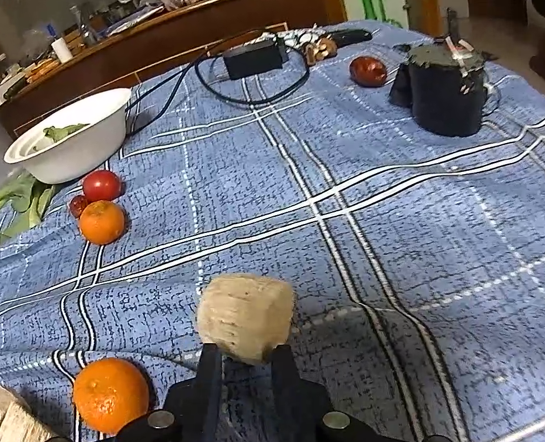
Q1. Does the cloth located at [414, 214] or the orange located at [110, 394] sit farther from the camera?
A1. cloth

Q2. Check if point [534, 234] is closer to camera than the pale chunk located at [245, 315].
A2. no

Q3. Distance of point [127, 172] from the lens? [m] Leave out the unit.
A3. 0.280

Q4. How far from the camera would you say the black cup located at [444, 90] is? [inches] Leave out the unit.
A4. 7.8

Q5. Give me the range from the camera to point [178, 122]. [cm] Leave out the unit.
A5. 33.0

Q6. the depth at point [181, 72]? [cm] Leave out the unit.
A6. 46.4

